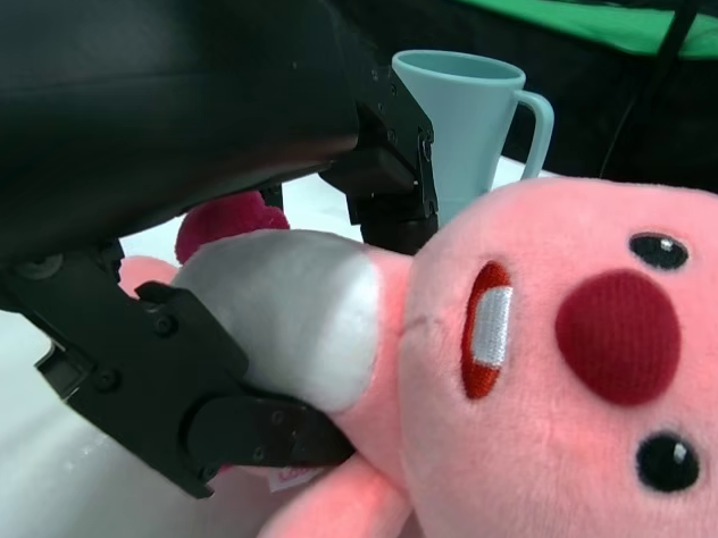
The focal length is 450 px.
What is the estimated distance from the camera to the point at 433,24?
61.8cm

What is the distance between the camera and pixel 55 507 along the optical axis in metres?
0.14

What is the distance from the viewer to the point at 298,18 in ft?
0.26

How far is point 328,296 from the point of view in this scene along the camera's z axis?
0.09 meters

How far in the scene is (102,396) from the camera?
0.07 metres

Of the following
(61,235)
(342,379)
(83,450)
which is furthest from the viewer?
(83,450)

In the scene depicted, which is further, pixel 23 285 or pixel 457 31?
pixel 457 31

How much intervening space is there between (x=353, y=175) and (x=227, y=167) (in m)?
0.06

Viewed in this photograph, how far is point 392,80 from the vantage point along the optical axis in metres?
0.12

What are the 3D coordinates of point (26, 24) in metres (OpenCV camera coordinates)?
(-0.037, -0.027, 0.050)

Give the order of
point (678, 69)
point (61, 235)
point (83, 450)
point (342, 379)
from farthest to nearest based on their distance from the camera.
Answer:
point (678, 69) > point (83, 450) > point (342, 379) > point (61, 235)

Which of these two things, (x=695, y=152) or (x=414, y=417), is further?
(x=695, y=152)

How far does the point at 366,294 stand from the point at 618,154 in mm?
609

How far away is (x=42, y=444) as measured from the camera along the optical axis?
0.15 meters

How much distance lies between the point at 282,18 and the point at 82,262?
5.1 cm

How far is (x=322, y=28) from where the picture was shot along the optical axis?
0.275ft

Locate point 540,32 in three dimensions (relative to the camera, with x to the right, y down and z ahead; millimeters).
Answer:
(227, -297, 556)

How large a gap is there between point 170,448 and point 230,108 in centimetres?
5.8

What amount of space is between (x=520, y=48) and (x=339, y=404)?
24.19 inches

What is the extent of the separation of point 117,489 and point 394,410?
0.377 feet

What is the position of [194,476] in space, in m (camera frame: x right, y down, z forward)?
(-0.029, 0.037, 0.080)

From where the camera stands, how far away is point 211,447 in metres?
0.08

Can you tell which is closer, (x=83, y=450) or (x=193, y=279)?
(x=193, y=279)
